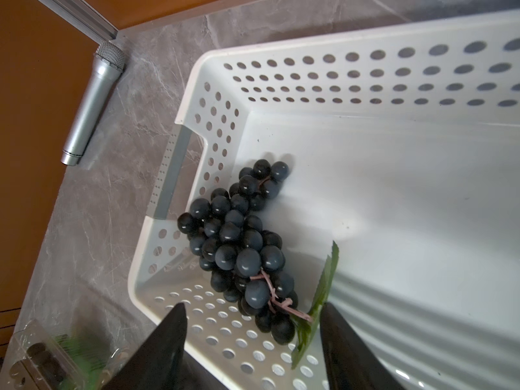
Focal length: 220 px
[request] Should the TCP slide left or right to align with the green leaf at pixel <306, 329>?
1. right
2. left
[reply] 1
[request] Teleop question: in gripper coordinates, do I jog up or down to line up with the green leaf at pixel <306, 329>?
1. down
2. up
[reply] 1
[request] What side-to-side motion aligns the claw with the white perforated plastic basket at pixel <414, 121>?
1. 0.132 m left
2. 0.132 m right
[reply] 2
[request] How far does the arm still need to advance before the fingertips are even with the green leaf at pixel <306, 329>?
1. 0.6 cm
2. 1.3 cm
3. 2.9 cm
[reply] 3
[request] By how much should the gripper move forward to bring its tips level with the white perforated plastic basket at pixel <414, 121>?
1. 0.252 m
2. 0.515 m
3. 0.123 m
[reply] 3
